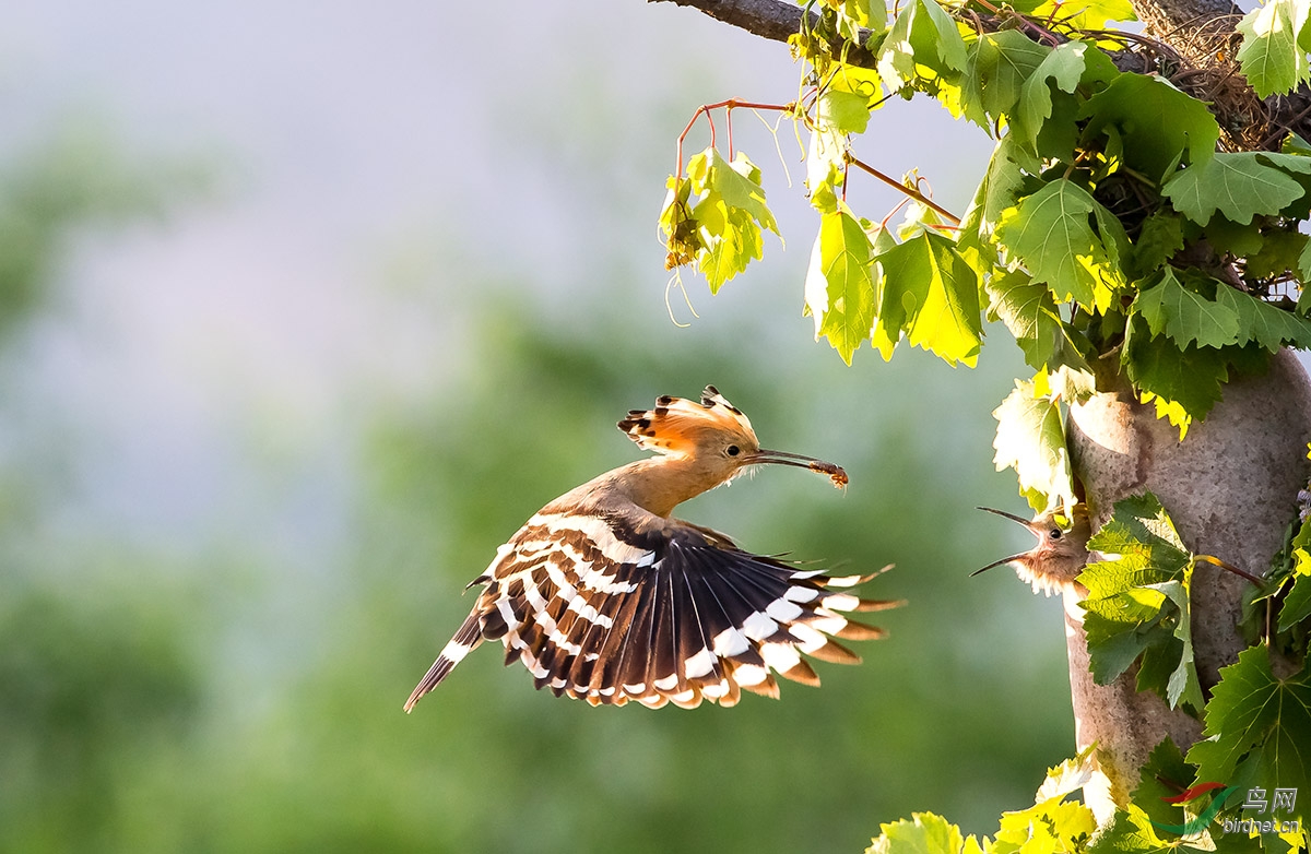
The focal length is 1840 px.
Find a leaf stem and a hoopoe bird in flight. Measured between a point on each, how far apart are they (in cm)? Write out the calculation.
Leaf stem: at (900, 188), depth: about 102.4 cm
Hoopoe bird in flight: at (657, 582), depth: about 96.1 cm
Difference across the image: about 25.3 cm
Depth difference = 102.4 - 96.1 = 6.3 cm
Total distance = sqrt(difference across the image^2 + depth difference^2) = sqrt(25.3^2 + 6.3^2) = 26.1 cm
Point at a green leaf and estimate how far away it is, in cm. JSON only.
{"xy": [1142, 603], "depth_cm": 97.7}
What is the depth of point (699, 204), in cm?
105.9
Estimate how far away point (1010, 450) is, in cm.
108.6
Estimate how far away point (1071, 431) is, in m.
1.059
